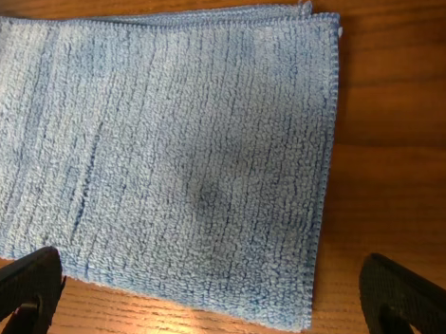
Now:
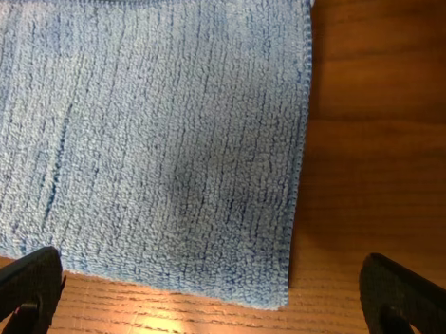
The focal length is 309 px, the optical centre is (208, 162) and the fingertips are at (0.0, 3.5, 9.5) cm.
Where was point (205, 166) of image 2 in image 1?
[230, 186]
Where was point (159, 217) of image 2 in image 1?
[185, 235]
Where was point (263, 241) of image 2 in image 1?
[287, 263]
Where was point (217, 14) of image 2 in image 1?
[245, 40]
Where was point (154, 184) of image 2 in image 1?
[180, 202]
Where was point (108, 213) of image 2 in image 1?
[135, 228]
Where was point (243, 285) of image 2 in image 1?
[267, 306]
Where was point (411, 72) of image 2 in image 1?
[437, 100]
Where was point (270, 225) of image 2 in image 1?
[295, 247]
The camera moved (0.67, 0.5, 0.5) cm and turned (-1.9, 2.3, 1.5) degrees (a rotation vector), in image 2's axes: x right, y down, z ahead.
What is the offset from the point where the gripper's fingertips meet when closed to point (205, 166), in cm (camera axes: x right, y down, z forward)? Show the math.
Same point in image 1: (230, 186)
Lens distortion: small
Corrected for the turn = (230, 186) rotated by (1.9, -2.3, -1.5) degrees = (218, 175)
Disparity in x = 218 − 205 = 13 px
Pixels from centre = 218 − 208 = 10 px
Depth = (focal length × move right − pixels from centre × move ahead) ÷ disparity = (309 × 0.67 − 10 × 0.5) ÷ 13 = (207.03 − 5) ÷ 13 = 202.03 ÷ 13 = 15.5 cm
Right of the camera = (x − centre x) × depth ÷ focal length = (205 − 208) × 15.5 ÷ 309 = -0.2 cm
Down from the camera = (y − centre y) × depth ÷ focal length = (166 − 162) × 15.5 ÷ 309 = 0.2 cm
From the fingertips = (right, down, depth) − fingertips = (-0.2, 0.2, 15.5) − (0.0, 3.5, 9.5) = (-0.2, -3.3, 6.0) cm
Would the fingertips close on that exact spot? no
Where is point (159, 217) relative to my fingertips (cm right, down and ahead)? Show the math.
Same point in image 1: (185, 235)
Lens distortion: small
Corrected for the turn = (185, 235) rotated by (1.9, -2.3, -1.5) degrees = (174, 225)
Disparity in x = 174 − 159 = 15 px
Pixels from centre = 174 − 208 = -34 px
Depth = (focal length × move right − pixels from centre × move ahead) ÷ disparity = (309 × 0.67 − (-34) × 0.5) ÷ 15 = (207.03 − (-17)) ÷ 15 = 224.03 ÷ 15 = 14.9 cm
Right of the camera = (x − centre x) × depth ÷ focal length = (159 − 208) × 14.9 ÷ 309 = -2.4 cm
Down from the camera = (y − centre y) × depth ÷ focal length = (217 − 162) × 14.9 ÷ 309 = 2.7 cm
From the fingertips = (right, down, depth) − fingertips = (-2.4, 2.7, 14.9) − (0.0, 3.5, 9.5) = (-2.4, -0.8, 5.4) cm
Would the fingertips close on that exact spot? no
